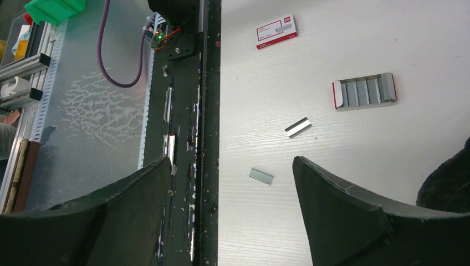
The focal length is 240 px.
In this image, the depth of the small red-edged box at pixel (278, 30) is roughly 38.9 centimetres.
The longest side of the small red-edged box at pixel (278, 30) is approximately 6.3 centimetres.
